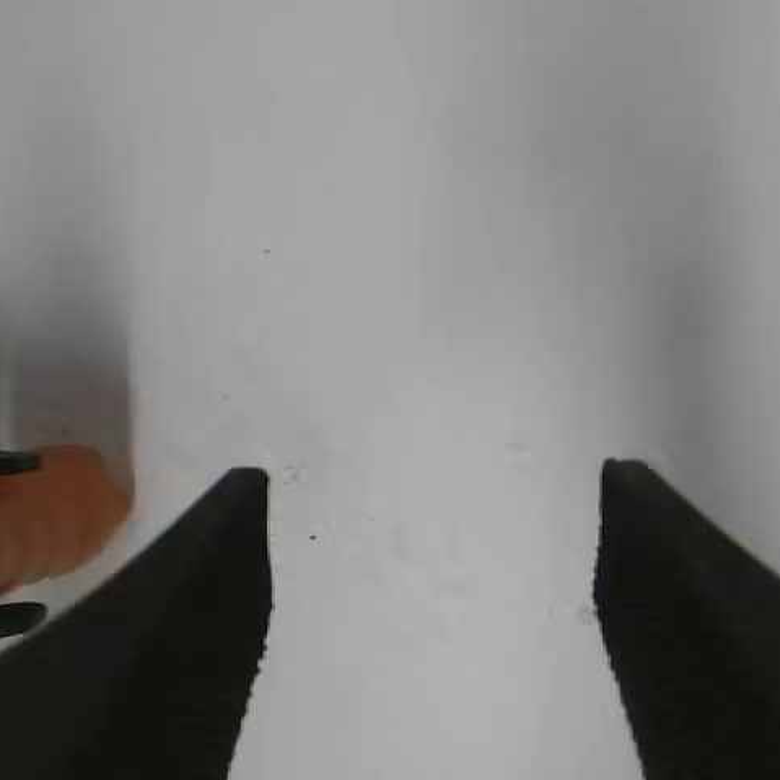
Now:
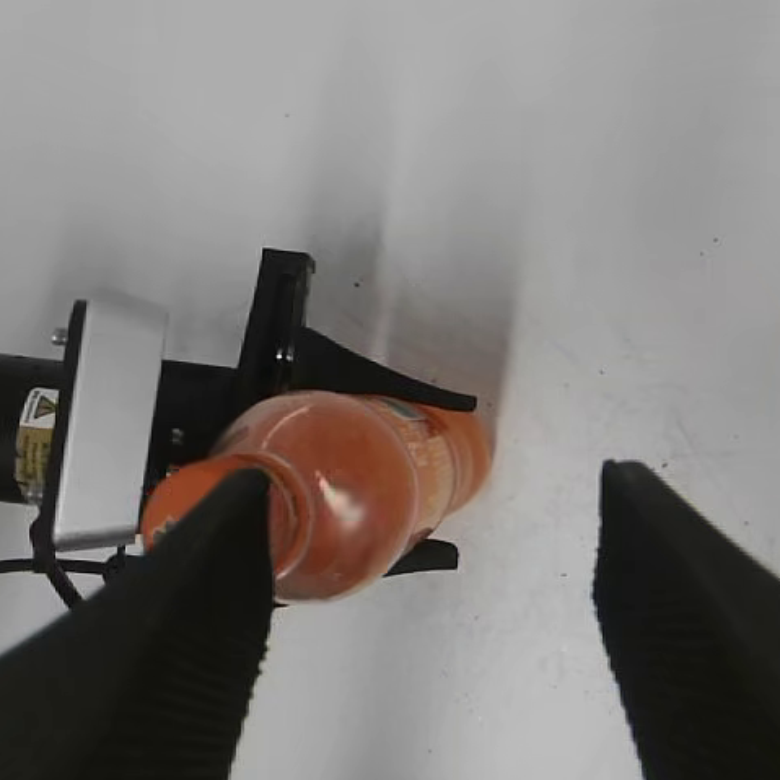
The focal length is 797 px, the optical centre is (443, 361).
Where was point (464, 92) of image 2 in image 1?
[46, 139]
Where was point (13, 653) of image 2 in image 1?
on the gripper
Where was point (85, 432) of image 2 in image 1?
out of view
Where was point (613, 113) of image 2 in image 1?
[192, 145]
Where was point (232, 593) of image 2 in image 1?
on the gripper
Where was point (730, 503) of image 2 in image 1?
[355, 503]
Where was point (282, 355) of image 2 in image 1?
out of view
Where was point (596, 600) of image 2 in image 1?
on the gripper
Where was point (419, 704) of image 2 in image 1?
hidden
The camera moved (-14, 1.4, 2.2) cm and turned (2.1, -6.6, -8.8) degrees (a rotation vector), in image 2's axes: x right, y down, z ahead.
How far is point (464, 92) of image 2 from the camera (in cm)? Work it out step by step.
Same point in image 1: (46, 139)
Lens distortion: small
Without the rotation = (46, 139) rotated by (-2.1, 6.6, 8.8) degrees = (191, 132)
Parallax in x = 191 - 464 = -273 px
Pixels from centre = 191 - 443 = -252 px
Depth = (focal length × move right - pixels from centre × move ahead) / parallax = (797 × (-14) - (-252) × 2.2) / (-273) = (-11158 - (-554.4)) / (-273) = -10603.6 / (-273) = 38.8 cm
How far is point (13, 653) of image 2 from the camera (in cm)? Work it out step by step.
Same point in image 1: it moves with the camera, so can't triangulate
Depth by eye ≈ 7.3 cm
